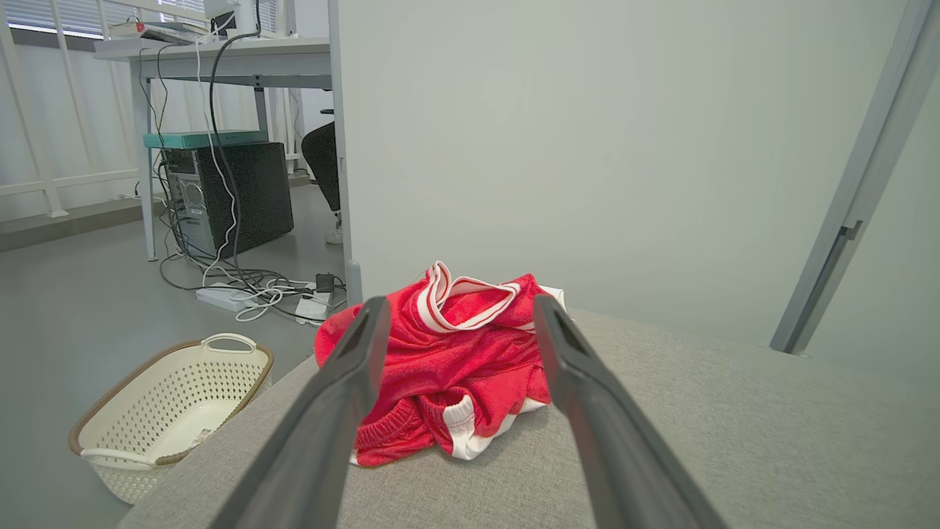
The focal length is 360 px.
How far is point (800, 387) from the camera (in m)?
0.358
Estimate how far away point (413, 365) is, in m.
0.257
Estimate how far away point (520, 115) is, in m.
0.703
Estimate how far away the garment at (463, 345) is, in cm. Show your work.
Real span ≈ 14.3 cm
Edges: (448, 451), (473, 278)
Span in the image = √((473 - 448)² + (451 - 278)²) = 175 px
Distance = focal length × real span / span in the image = 360 × 14.3 / 175 = 29.4 cm
